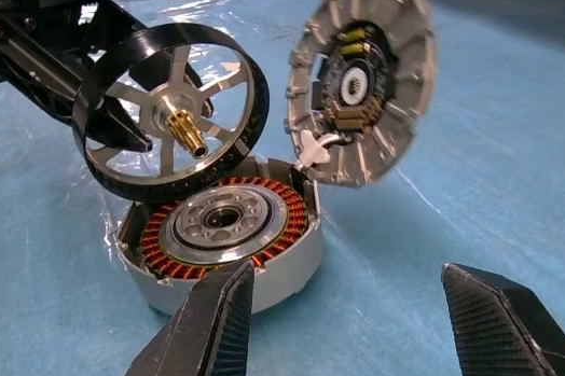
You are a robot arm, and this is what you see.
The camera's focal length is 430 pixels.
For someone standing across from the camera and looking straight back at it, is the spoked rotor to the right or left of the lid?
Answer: right
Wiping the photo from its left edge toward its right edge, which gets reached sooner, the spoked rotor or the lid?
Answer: the spoked rotor
